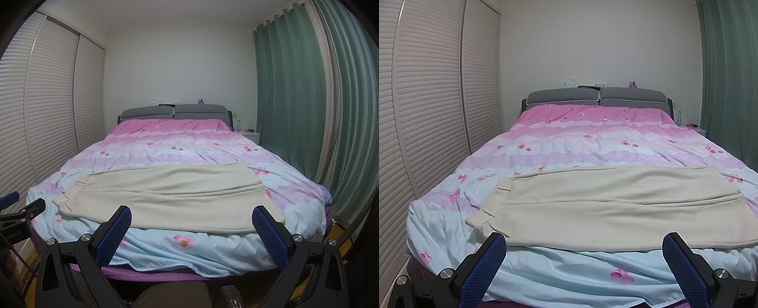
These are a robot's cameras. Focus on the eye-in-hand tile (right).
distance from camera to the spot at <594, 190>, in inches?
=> 25.3 inches
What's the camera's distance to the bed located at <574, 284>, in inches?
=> 11.9 inches
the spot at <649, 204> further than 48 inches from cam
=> no
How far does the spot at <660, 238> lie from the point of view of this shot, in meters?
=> 0.405 meters
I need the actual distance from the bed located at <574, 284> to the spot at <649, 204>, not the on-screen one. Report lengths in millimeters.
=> 364 millimeters
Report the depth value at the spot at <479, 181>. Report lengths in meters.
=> 0.746 meters
